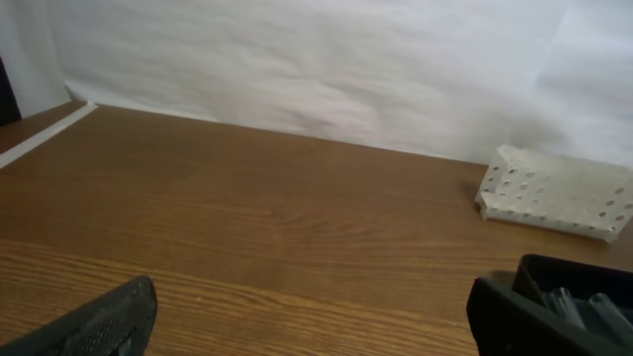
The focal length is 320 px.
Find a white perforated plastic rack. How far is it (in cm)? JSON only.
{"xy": [566, 194], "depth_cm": 42.7}
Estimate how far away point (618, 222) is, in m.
0.435
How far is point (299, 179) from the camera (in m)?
0.492
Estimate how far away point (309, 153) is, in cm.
57.2
